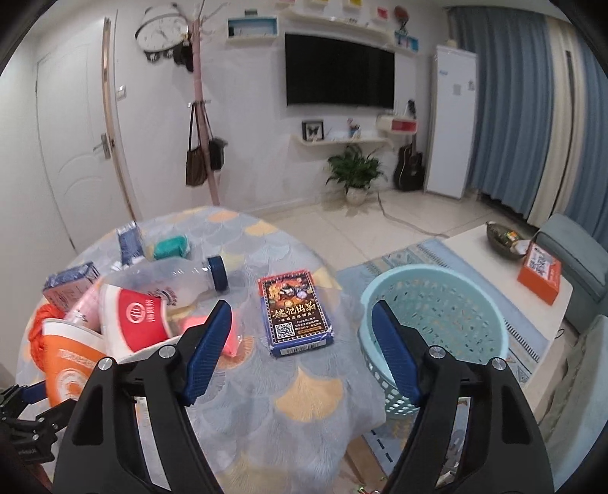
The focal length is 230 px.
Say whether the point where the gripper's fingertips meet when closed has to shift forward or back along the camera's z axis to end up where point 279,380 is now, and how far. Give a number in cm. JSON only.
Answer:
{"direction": "forward", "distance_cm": 4.6}

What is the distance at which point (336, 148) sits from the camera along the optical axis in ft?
6.20

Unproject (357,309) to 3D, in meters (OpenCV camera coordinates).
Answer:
(0.064, 0.075, 0.270)

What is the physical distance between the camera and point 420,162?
221.2cm

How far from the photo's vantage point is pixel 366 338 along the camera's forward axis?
0.934 ft

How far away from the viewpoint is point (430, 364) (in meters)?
0.06

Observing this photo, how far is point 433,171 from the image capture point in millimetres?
2140

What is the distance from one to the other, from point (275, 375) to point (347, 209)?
6.232 ft

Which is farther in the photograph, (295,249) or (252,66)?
(252,66)

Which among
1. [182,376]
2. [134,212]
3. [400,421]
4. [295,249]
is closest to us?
[182,376]

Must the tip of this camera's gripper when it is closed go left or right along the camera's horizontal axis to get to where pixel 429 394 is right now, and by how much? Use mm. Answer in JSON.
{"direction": "right", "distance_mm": 35}

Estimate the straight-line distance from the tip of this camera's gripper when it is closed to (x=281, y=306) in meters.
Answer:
0.10

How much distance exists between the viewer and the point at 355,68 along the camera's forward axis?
1.48m

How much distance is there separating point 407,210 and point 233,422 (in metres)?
2.13

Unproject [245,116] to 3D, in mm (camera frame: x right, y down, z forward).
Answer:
(-424, -935, 1461)

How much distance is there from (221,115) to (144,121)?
1.852ft

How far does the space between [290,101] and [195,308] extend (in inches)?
66.20

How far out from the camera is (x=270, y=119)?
1547 millimetres

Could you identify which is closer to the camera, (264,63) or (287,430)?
(287,430)

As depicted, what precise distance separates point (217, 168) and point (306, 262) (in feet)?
4.31

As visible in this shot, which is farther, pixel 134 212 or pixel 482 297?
pixel 134 212

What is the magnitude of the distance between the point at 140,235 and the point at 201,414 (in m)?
0.26

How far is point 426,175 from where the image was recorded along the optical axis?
2220 mm

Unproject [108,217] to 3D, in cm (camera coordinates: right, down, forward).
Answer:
(-150.8, -22.6, 133.2)

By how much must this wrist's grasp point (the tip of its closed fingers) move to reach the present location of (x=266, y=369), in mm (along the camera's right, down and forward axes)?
(-34, 70, 55)

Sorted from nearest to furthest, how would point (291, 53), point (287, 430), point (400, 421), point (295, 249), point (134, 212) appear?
point (287, 430), point (295, 249), point (400, 421), point (291, 53), point (134, 212)

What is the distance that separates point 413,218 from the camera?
6.095 feet
